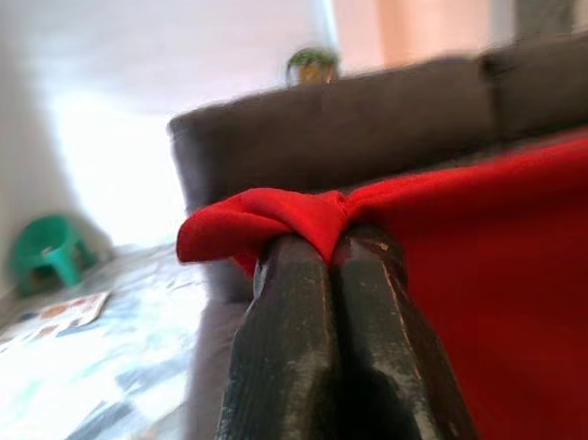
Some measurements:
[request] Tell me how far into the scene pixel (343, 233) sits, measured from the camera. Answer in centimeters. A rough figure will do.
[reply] 8 centimeters, roughly.
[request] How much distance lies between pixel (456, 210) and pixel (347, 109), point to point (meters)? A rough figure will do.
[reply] approx 0.72 meters
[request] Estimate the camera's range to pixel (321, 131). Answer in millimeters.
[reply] I'd estimate 769 millimeters.
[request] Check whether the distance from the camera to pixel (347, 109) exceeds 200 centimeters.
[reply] No.
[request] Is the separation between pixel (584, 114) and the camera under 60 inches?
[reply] Yes.
